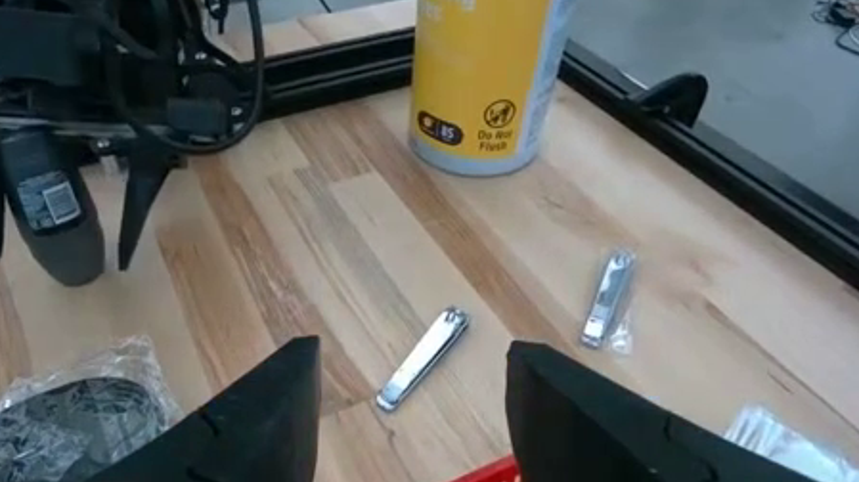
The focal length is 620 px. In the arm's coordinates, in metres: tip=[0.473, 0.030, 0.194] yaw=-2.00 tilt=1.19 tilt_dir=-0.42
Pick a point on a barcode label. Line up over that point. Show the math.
Barcode label: pixel (58, 196)
Where the gripper would land: below the picture
Error right in the picture: about -0.170 m
Error up in the picture: about 0.195 m
Picture right, in the arm's axes = (cos(yaw), sin(yaw)) = (cos(-2.00), sin(-2.00)) = (-0.416, -0.909)
Picture up, in the arm's axes = (-sin(yaw), cos(yaw)) = (0.909, -0.416)
Move = error right * picture right + error up * picture up = -0.170 * (-0.416, -0.909) + 0.195 * (0.909, -0.416) = (0.248, 0.073) m
Target = tip + move = (0.473, 0.030) + (0.248, 0.073) = (0.721, 0.103) m
Distance to move = sqrt(0.248^2 + 0.073^2) = 0.259 m
Lined up before moving (within 0.02 m)? 0.259 >= 0.02, so no
